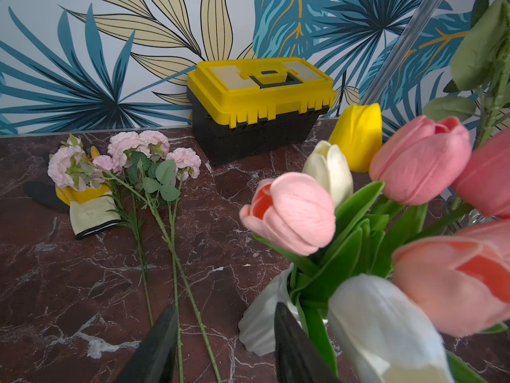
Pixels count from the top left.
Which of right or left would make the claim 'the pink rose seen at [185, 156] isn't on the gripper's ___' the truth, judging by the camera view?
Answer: Right
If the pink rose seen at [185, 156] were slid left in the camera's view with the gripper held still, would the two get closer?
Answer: No
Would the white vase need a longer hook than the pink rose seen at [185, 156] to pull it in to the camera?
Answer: No
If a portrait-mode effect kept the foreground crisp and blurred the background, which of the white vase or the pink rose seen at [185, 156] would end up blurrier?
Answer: The pink rose
